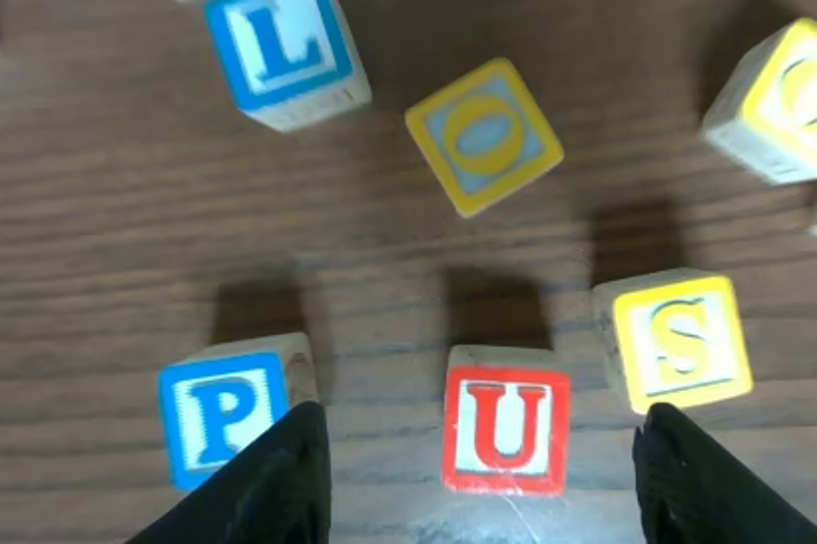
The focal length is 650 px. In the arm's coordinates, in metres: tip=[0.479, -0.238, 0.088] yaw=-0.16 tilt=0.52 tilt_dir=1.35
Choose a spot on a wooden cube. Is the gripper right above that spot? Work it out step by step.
Wooden cube: at (507, 397)
Going straight down, the gripper lands at: (464, 368)
Offset right in the picture ≈ 0.010 m
Offset up in the picture ≈ -0.006 m
Picture right, in the arm's axes = (cos(yaw), sin(yaw)) = (cos(-0.16), sin(-0.16)) = (0.987, -0.159)
Picture up, in the arm's axes = (-sin(yaw), cos(yaw)) = (0.159, 0.987)
Move = offset right · picture right + offset up · picture up = 0.010 · (0.987, -0.159) + (-0.006) · (0.159, 0.987) = (0.009, -0.008) m
New position = tip + move = (0.479, -0.238) + (0.009, -0.008) = (0.488, -0.246) m
Distance to move = √(0.009² + (-0.008)²) = 0.012 m
Lined up (within 0.02 m)? 0.012 < 0.02, so yes
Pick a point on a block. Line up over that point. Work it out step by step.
Block: at (481, 130)
Going straight down, the gripper lands at: (464, 368)
Offset right in the picture ≈ 0.003 m
Offset up in the picture ≈ 0.058 m
Picture right, in the arm's axes = (cos(yaw), sin(yaw)) = (cos(-0.16), sin(-0.16)) = (0.987, -0.159)
Picture up, in the arm's axes = (-sin(yaw), cos(yaw)) = (0.159, 0.987)
Move = offset right · picture right + offset up · picture up = 0.003 · (0.987, -0.159) + 0.058 · (0.159, 0.987) = (0.012, 0.057) m
New position = tip + move = (0.479, -0.238) + (0.012, 0.057) = (0.491, -0.181) m
Distance to move = √(0.012² + 0.057²) = 0.058 m
Lined up to begin with (within 0.02 m)? 0.058 ≥ 0.02, so no
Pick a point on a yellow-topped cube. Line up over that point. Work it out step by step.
Yellow-topped cube: at (666, 313)
Going straight down, the gripper lands at: (464, 368)
Offset right in the picture ≈ 0.048 m
Offset up in the picture ≈ 0.014 m
Picture right, in the arm's axes = (cos(yaw), sin(yaw)) = (cos(-0.16), sin(-0.16)) = (0.987, -0.159)
Picture up, in the arm's axes = (-sin(yaw), cos(yaw)) = (0.159, 0.987)
Move = offset right · picture right + offset up · picture up = 0.048 · (0.987, -0.159) + 0.014 · (0.159, 0.987) = (0.050, 0.006) m
New position = tip + move = (0.479, -0.238) + (0.050, 0.006) = (0.529, -0.232) m
Distance to move = √(0.050² + 0.006²) = 0.050 m
Lined up to begin with (within 0.02 m)? 0.050 ≥ 0.02, so no
